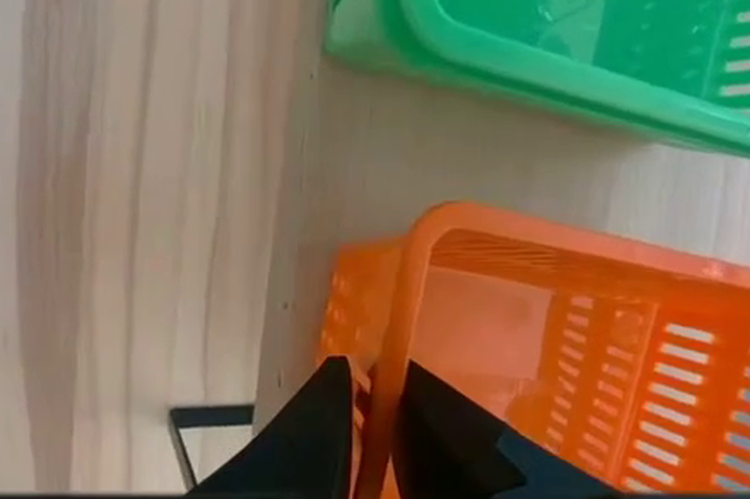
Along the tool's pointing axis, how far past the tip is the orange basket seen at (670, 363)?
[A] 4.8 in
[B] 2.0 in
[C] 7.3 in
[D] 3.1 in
B
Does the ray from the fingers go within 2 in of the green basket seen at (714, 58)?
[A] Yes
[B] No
B
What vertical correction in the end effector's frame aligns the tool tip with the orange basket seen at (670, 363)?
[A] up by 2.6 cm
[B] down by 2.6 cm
B
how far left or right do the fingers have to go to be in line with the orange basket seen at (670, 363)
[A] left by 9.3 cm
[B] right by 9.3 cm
B
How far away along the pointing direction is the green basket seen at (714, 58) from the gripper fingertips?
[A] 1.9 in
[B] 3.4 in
B
